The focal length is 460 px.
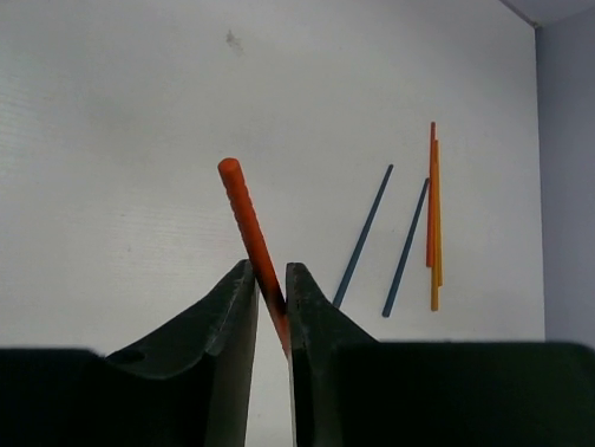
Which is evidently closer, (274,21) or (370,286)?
(274,21)

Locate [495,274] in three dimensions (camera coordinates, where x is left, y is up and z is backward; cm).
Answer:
(-28.4, -7.4, -66.7)

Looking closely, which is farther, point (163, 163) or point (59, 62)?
point (163, 163)

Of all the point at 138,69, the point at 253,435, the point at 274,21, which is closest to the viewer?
the point at 138,69

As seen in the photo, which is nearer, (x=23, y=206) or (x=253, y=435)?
(x=23, y=206)

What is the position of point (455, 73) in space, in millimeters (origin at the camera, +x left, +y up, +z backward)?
(-220, 208, -642)

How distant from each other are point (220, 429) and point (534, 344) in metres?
0.06

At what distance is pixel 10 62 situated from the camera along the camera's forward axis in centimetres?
29.9

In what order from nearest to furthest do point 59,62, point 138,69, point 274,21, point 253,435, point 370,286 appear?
point 59,62, point 138,69, point 253,435, point 274,21, point 370,286

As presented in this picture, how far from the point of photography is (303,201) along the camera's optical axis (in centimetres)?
45.1

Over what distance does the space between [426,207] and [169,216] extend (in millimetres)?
338

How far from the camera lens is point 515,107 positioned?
749 mm

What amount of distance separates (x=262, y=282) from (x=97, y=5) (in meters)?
0.31

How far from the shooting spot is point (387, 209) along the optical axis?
529mm

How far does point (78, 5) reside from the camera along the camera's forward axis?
0.33m

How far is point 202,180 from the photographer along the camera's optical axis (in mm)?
383

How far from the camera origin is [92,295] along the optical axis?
0.32 m

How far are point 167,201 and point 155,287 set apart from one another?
68 millimetres

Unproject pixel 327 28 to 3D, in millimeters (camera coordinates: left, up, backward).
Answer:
(-32, 207, -489)

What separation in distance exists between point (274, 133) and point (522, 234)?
489 mm

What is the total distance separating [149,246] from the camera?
350 millimetres

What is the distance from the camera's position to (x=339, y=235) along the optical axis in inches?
18.82

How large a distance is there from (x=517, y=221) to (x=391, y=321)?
335mm
